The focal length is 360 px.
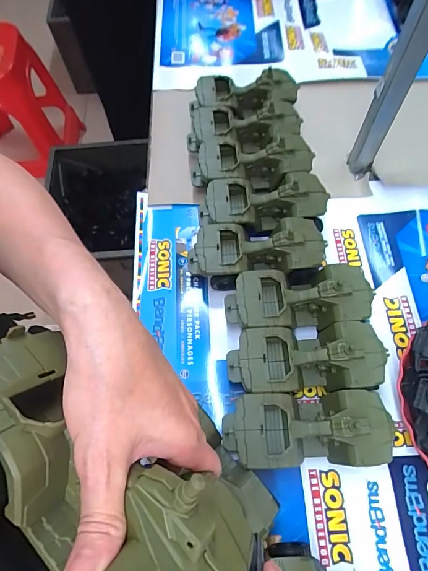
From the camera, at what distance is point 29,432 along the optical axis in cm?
17.3

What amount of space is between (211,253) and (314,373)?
207 mm

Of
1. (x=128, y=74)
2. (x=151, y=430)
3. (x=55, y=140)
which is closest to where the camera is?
(x=151, y=430)

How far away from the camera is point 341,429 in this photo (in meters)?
0.391

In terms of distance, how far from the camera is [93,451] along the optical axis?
0.165 metres

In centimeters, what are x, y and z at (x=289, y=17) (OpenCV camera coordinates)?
(17.2, -61.2, 83.0)

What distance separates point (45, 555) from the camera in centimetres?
17.5

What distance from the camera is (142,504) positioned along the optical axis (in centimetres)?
16.7

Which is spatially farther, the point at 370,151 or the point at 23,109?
the point at 23,109

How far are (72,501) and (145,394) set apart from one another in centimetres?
7.6

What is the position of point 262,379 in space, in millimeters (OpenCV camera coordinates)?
(57, 110, 428)

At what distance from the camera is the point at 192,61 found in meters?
0.780

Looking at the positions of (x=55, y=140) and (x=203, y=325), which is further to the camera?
(x=55, y=140)

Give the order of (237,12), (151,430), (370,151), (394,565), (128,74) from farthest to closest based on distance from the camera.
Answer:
(128,74), (237,12), (370,151), (394,565), (151,430)

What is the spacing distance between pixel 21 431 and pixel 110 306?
0.233 feet

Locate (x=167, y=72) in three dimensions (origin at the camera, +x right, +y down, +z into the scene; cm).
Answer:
(-10.1, -46.6, 79.5)

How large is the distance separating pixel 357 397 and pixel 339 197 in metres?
0.337

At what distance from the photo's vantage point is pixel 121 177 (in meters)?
1.256

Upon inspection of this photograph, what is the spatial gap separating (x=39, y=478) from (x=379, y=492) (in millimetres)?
412

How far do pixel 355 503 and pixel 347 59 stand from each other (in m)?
0.783

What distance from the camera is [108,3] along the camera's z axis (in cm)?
83.3

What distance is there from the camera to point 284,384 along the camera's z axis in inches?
16.70
